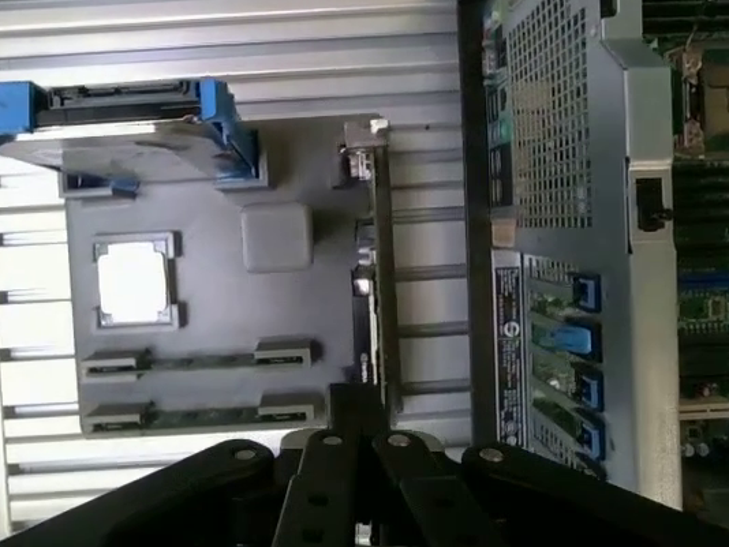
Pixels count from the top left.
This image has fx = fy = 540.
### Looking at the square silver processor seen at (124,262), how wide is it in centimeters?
Approximately 4.7 centimeters.

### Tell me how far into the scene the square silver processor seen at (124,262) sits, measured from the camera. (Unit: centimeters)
34.5 centimeters.

